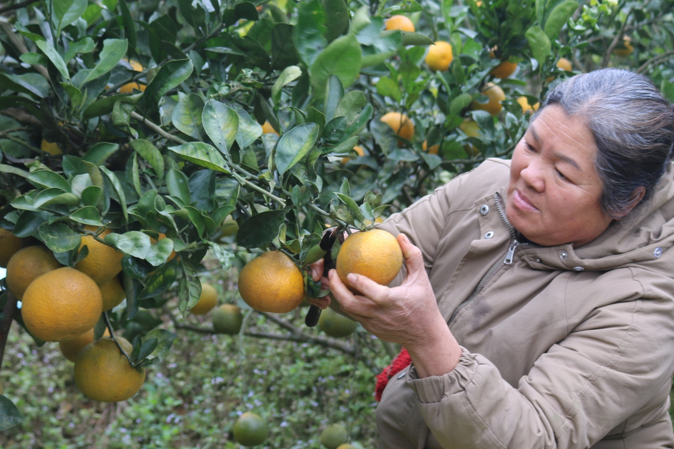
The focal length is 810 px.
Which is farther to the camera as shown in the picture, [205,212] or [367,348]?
[367,348]

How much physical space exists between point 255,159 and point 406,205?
50.6 inches

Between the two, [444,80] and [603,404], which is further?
[444,80]

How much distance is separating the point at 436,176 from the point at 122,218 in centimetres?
128

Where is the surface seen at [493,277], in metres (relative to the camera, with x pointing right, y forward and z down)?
(0.33, 1.70, 0.11)

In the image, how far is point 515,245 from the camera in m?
1.69

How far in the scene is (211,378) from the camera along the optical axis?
159 inches

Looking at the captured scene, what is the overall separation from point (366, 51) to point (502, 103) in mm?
781

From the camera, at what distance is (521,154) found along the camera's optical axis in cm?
161

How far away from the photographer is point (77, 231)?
4.42 feet

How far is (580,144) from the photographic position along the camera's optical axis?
1.54m

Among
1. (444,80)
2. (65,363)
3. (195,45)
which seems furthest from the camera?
(65,363)

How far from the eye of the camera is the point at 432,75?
220cm

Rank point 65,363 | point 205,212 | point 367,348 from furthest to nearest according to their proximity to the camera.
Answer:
point 65,363 > point 367,348 > point 205,212

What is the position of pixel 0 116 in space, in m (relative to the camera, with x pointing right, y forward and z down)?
(-0.65, 1.56, -0.21)

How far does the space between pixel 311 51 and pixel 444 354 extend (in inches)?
22.1

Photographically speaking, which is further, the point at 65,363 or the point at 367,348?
the point at 65,363

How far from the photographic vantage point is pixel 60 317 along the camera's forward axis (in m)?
1.31

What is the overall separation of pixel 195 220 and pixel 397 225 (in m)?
0.73

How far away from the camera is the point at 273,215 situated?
4.31ft

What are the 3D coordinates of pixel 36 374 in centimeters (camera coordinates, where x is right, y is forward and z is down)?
(-165, 442, 83)

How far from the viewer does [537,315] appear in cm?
158

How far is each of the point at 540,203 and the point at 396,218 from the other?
1.40 feet
